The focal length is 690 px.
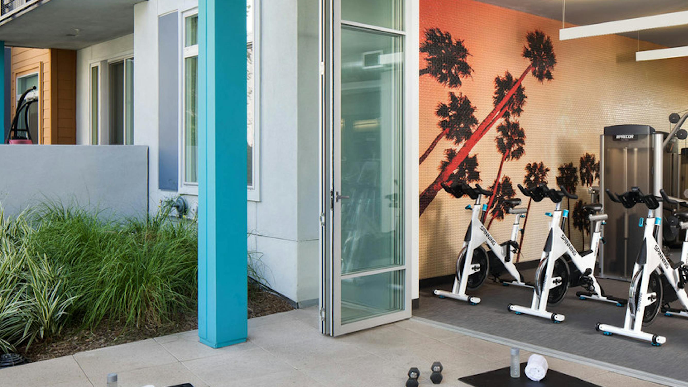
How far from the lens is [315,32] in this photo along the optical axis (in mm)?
5575

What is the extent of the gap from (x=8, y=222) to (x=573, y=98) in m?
5.91

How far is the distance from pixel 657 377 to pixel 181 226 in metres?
3.92

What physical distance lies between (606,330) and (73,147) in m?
5.38

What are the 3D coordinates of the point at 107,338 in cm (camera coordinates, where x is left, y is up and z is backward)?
(154, -94, -456)

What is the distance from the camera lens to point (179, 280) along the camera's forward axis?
5161 mm

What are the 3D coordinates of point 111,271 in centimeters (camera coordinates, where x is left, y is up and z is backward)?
(159, -54, -482)

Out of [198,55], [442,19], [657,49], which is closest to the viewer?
[198,55]

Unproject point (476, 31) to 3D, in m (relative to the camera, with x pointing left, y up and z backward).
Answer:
(-1.32, 1.60, -6.92)

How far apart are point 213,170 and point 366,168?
111 cm

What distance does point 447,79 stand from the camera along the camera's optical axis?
6.63 m

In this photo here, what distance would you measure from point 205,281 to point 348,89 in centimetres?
160

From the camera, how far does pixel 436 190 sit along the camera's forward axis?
261 inches

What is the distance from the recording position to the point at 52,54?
10.4 metres

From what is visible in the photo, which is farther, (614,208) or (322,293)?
(614,208)

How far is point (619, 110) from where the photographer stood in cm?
853

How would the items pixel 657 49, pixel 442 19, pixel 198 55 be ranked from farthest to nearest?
pixel 657 49, pixel 442 19, pixel 198 55

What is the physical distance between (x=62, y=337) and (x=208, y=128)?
5.40 feet

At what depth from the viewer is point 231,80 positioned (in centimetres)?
443

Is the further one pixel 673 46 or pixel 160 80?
pixel 673 46

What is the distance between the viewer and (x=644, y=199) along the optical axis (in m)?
4.86

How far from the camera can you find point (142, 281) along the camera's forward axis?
4.85 meters

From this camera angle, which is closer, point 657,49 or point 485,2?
point 485,2
